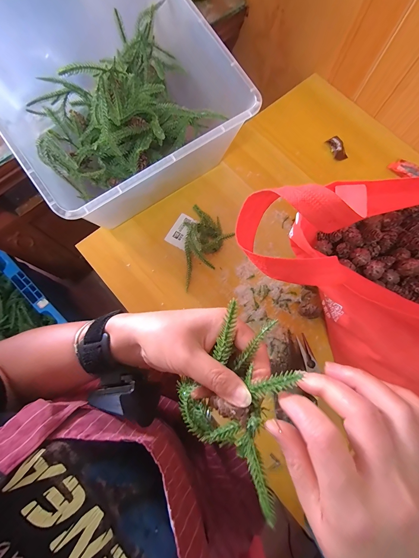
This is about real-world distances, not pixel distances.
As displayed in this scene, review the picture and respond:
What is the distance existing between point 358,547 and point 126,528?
154mm

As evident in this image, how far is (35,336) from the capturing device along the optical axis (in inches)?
10.53

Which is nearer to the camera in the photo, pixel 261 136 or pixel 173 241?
pixel 173 241

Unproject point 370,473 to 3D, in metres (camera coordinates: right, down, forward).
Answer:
(0.082, 0.099, 0.127)

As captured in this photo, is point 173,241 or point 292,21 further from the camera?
point 292,21

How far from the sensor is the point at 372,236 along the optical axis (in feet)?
1.113

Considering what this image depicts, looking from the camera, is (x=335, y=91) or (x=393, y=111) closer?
(x=393, y=111)

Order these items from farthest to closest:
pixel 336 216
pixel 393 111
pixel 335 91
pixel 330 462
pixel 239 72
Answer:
pixel 335 91
pixel 393 111
pixel 239 72
pixel 336 216
pixel 330 462

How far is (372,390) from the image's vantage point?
0.487 feet

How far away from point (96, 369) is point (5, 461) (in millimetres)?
82

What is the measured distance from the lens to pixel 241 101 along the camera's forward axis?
33.9 centimetres

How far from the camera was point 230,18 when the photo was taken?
1.780 ft

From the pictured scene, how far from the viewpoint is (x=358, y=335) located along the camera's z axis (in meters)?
0.299

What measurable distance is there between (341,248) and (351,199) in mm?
145

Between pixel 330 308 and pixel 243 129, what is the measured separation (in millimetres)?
372

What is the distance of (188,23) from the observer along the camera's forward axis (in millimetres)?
358

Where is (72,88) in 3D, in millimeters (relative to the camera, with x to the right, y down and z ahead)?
(-225, -312, 407)

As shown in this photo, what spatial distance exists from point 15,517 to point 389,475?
219 mm

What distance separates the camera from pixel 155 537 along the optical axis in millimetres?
184

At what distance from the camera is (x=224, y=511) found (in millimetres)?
349

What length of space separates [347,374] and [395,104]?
546mm

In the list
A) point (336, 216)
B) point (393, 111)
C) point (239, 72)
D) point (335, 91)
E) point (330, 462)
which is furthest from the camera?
point (335, 91)

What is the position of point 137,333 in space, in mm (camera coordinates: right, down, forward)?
(-59, 45, 206)
